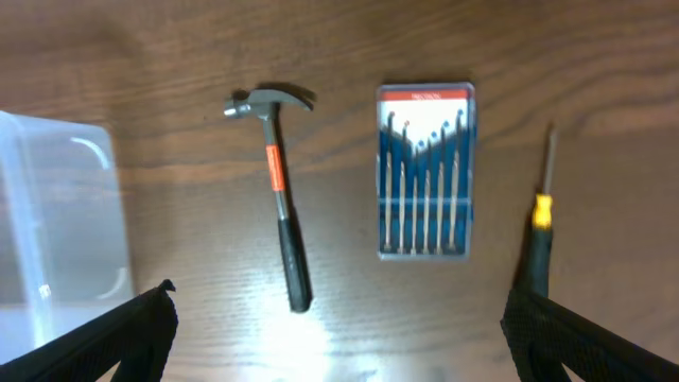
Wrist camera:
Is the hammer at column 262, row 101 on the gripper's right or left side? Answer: Left.
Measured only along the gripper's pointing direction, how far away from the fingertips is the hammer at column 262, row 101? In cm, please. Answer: 19.2 cm.
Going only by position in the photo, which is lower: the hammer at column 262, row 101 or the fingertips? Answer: The fingertips.
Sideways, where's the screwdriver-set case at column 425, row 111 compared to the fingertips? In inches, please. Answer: 2.6 in right.
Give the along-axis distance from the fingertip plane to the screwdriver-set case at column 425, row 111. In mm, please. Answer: 189 mm.
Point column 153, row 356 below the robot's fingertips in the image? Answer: Yes.
